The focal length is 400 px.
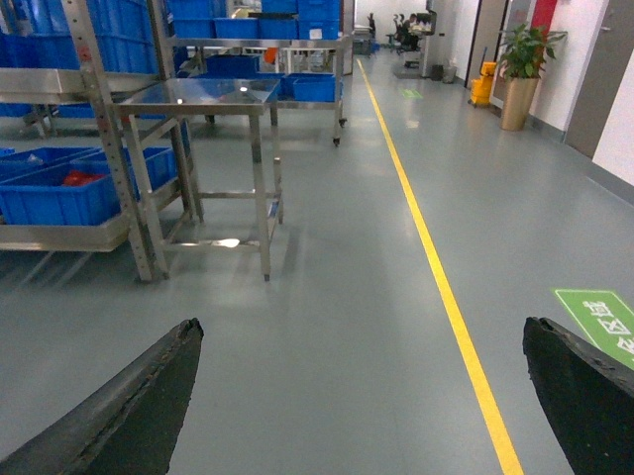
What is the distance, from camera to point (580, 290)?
1.790 m

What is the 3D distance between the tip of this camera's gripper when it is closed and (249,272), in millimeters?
1820

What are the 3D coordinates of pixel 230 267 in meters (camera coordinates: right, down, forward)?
(-0.447, 0.103, 1.915)

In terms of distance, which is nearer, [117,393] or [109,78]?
[117,393]

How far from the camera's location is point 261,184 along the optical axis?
157.0cm

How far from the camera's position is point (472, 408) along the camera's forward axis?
1243 mm

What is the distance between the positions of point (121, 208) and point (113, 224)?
0.081m

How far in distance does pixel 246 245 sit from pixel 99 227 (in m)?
0.563

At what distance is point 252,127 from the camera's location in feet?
4.730

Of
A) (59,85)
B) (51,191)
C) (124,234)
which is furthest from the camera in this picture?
(124,234)

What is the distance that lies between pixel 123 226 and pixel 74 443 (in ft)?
5.723

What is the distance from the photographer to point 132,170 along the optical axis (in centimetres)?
156.5

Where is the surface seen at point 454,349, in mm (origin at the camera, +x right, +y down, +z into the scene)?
(480, 381, 1458)

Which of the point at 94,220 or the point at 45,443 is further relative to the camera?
the point at 94,220

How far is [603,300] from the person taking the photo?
5.688 ft

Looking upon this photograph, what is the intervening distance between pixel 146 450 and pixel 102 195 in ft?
5.666

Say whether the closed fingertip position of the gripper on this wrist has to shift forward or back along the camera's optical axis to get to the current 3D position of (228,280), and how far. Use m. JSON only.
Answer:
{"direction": "forward", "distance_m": 1.722}

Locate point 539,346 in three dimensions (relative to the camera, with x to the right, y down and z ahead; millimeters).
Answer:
(52, 24, 95)

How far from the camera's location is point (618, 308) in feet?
5.534

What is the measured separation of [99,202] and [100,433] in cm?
171.4

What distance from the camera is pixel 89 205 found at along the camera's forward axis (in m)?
1.483

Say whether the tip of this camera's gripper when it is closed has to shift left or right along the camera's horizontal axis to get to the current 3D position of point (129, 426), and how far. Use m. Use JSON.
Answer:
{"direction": "left", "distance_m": 0.043}

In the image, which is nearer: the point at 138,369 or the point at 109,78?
the point at 138,369

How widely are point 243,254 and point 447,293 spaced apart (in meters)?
1.000

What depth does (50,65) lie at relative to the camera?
1.654 metres

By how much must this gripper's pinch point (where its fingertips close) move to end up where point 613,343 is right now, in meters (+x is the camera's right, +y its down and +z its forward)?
(1.090, 0.347, 1.398)

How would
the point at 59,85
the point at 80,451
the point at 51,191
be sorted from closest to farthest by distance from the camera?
the point at 80,451 → the point at 59,85 → the point at 51,191
